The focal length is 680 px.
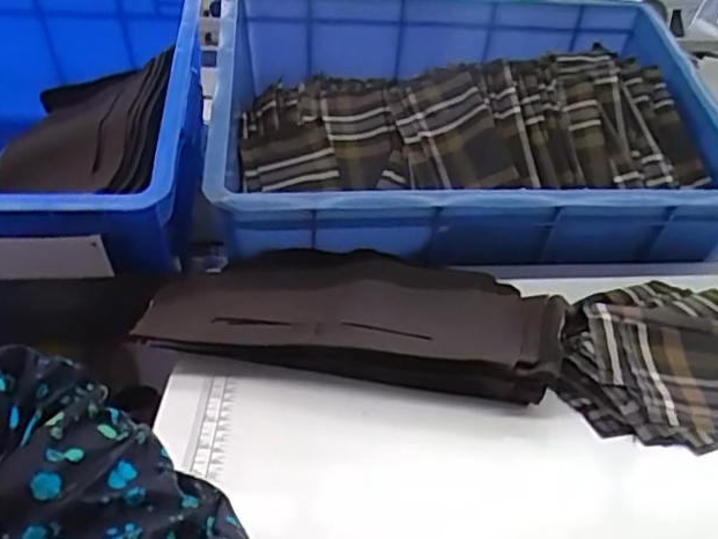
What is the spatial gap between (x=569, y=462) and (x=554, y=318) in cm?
11.2

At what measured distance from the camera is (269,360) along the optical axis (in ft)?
1.57

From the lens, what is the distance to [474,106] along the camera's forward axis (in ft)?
2.30

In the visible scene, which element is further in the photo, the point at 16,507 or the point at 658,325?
the point at 658,325

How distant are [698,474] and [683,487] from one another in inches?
0.48

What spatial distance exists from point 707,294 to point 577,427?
0.21 meters

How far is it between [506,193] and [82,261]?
0.37 meters

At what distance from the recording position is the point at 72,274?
607mm

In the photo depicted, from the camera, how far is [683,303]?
1.727 feet

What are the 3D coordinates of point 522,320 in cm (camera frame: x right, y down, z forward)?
(12.3, 3.9, 51.2)

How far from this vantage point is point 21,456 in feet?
0.94

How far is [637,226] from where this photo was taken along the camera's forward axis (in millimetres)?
640

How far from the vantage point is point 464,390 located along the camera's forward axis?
1.496 ft

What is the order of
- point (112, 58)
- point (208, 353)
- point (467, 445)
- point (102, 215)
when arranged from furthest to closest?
point (112, 58), point (102, 215), point (208, 353), point (467, 445)

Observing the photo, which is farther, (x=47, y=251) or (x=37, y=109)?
(x=37, y=109)

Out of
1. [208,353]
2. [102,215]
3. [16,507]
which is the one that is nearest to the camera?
[16,507]

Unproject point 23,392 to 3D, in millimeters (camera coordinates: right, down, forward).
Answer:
(-146, 54, 307)

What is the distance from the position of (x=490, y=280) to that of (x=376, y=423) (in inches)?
7.95

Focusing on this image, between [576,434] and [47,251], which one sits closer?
[576,434]

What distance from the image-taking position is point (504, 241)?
2.077ft

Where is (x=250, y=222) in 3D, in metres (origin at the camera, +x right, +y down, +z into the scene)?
(-0.092, -0.040, 0.589)

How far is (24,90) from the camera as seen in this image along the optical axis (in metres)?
0.83

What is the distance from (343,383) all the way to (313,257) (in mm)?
166
